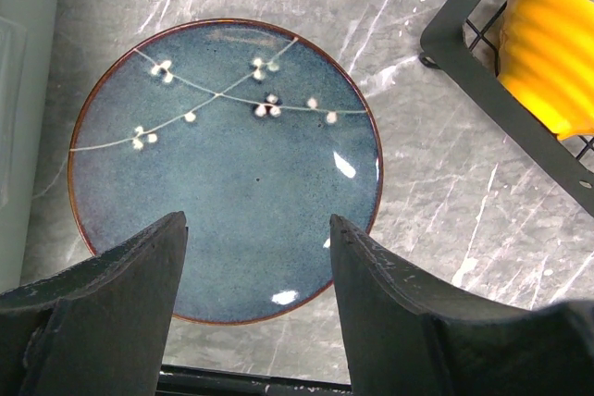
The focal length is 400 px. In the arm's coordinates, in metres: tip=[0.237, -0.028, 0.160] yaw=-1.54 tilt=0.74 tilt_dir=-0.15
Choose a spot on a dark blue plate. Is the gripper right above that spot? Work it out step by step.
Dark blue plate: pixel (226, 132)
Going straight down, the gripper lands at: (234, 169)
Error right in the picture ≈ -0.006 m
Error up in the picture ≈ 0.026 m
Picture right, in the arm's axes = (cos(yaw), sin(yaw)) = (cos(-1.54), sin(-1.54)) = (0.031, -1.000)
Picture up, in the arm's axes = (-sin(yaw), cos(yaw)) = (1.000, 0.031)
Move = error right × picture right + error up × picture up = -0.006 × (0.031, -1.000) + 0.026 × (1.000, 0.031) = (0.026, 0.007) m
Target = tip + move = (0.237, -0.028) + (0.026, 0.007) = (0.263, -0.021) m
Length of the move = √(0.026² + 0.007²) = 0.027 m
Lined up (within 0.02 m)? 0.027 ≥ 0.02, so no
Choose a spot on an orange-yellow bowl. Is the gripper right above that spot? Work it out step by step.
Orange-yellow bowl: pixel (583, 65)
Going straight down, the gripper lands at: (234, 169)
Error right in the picture ≈ 0.175 m
Error up in the picture ≈ 0.067 m
Picture right, in the arm's axes = (cos(yaw), sin(yaw)) = (cos(-1.54), sin(-1.54)) = (0.031, -1.000)
Picture up, in the arm's axes = (-sin(yaw), cos(yaw)) = (1.000, 0.031)
Move = error right × picture right + error up × picture up = 0.175 × (0.031, -1.000) + 0.067 × (1.000, 0.031) = (0.072, -0.173) m
Target = tip + move = (0.237, -0.028) + (0.072, -0.173) = (0.309, -0.201) m
Length of the move = √(0.072² + (-0.173)²) = 0.187 m
Lined up (within 0.02 m)? 0.187 ≥ 0.02, so no
